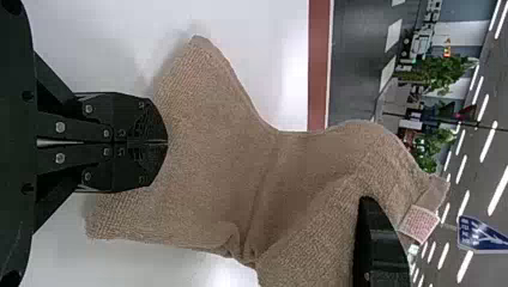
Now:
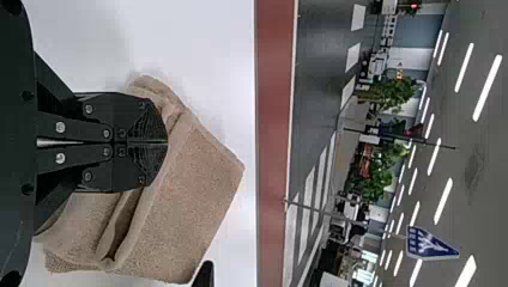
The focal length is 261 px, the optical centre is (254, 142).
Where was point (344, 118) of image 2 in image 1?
[383, 102]
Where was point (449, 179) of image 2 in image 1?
[507, 169]
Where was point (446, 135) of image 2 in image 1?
[502, 118]
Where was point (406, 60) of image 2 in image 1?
[455, 35]
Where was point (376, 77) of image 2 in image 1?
[420, 56]
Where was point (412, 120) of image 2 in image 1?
[461, 102]
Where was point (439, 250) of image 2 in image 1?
[497, 243]
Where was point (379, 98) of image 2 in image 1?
[422, 79]
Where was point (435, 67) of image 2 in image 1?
[491, 42]
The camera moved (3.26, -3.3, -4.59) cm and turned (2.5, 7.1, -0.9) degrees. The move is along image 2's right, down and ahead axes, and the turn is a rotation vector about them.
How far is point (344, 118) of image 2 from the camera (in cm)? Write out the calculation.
In image 1: (383, 102)
Lens distortion: small
Without the rotation = (383, 102) rotated by (-2.5, -7.1, 0.9) degrees = (345, 117)
Parallax in x = 345 - 344 = 1 px, too small to triangulate
Depth ≈ 698.2 cm
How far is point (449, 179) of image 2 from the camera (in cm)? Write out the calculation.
In image 1: (507, 169)
Lens distortion: small
Without the rotation = (507, 169) rotated by (-2.5, -7.1, 0.9) degrees = (451, 181)
Parallax in x = 451 - 449 = 2 px, too small to triangulate
Depth ≈ 602.3 cm
